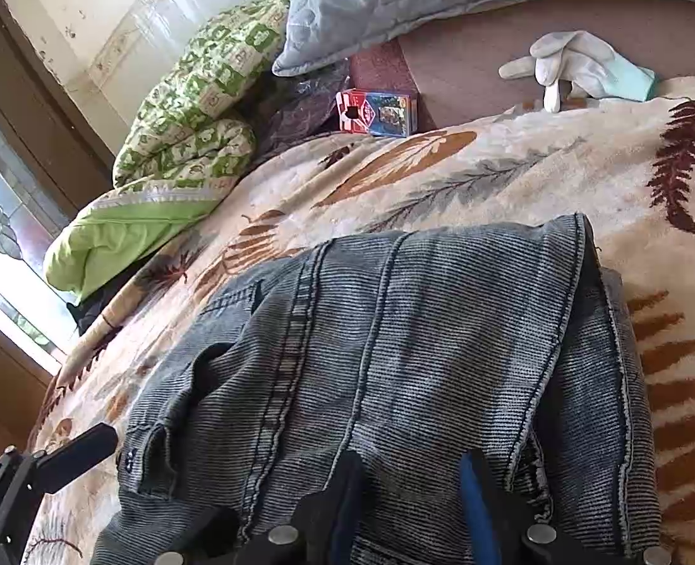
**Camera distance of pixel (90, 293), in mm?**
The camera is 571mm from pixel (90, 293).

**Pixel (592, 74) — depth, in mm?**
About 307mm.

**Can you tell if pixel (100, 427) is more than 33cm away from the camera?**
no

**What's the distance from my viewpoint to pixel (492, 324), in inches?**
Estimated at 4.7in.

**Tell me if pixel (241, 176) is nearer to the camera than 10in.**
no

